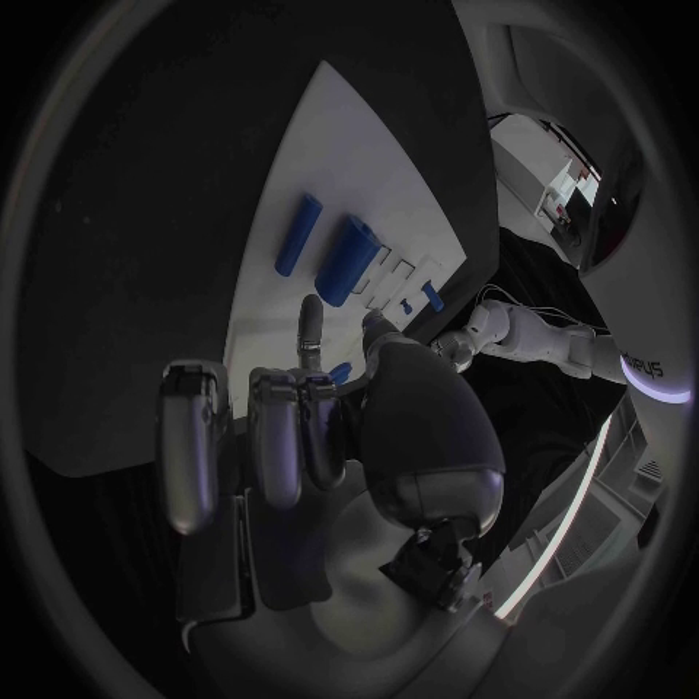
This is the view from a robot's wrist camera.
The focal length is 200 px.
* **estimated depth of the spot at pixel column 415, row 147:** 0.12 m
* **line length the spot at pixel column 302, row 160 to the spot at pixel column 415, row 147:** 0.10 m
* **the spot at pixel column 299, row 185 observed depth:** 0.11 m
* **the spot at pixel column 236, row 278 z-depth:** 0.13 m
* **viewer distance to the spot at pixel column 376, row 232:** 0.17 m
* **the spot at pixel column 302, row 160 camera distance:** 0.09 m
* **distance from camera to the spot at pixel column 342, row 222:** 0.14 m
* **the spot at pixel column 374, row 195 camera range:** 0.14 m
